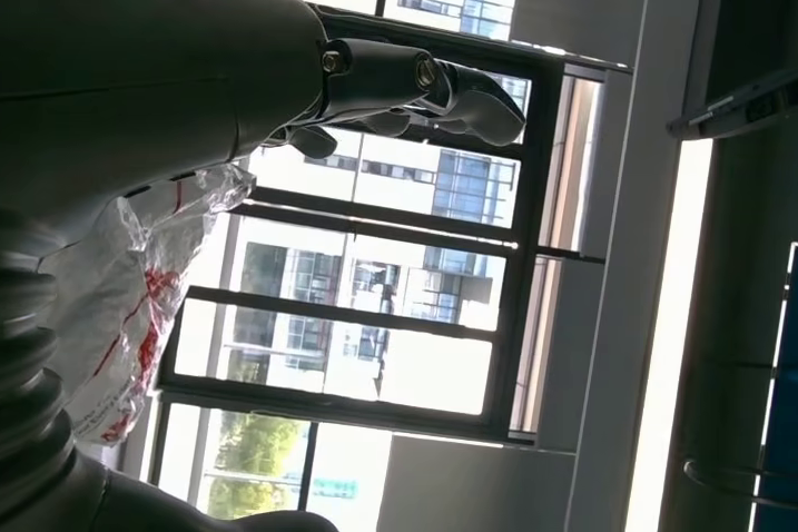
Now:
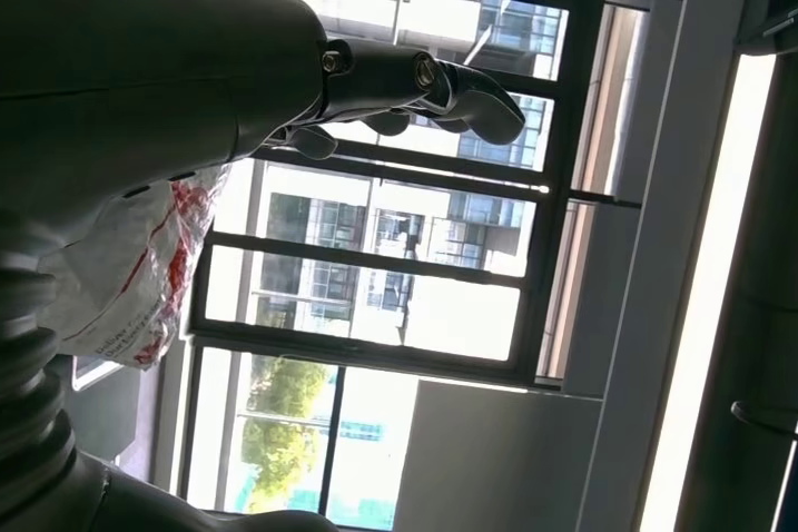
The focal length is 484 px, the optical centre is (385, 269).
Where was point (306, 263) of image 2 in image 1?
[281, 314]
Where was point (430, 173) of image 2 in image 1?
[404, 228]
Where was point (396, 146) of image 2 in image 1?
[371, 202]
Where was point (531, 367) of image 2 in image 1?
[505, 422]
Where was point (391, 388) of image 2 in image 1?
[365, 444]
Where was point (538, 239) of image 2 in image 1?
[508, 295]
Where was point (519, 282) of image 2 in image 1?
[491, 336]
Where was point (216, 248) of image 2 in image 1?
[189, 302]
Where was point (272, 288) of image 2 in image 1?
[245, 341]
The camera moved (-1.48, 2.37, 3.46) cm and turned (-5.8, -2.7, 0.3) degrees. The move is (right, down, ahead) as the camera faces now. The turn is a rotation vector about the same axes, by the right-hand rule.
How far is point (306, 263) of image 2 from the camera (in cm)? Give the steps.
Same point in image 1: (281, 314)
Lens distortion: small
Corrected for the turn = (281, 314) rotated by (5.8, 2.7, -0.3) degrees = (305, 265)
Disparity in y = 265 − 263 = 2 px, too small to triangulate
Depth ≈ 303.0 cm
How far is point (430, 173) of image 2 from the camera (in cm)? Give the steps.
Same point in image 1: (404, 228)
Lens distortion: small
Corrected for the turn = (404, 228) rotated by (5.8, 2.7, -0.3) degrees = (427, 178)
Disparity in y = 178 − 173 = 5 px, too small to triangulate
Depth ≈ 295.1 cm
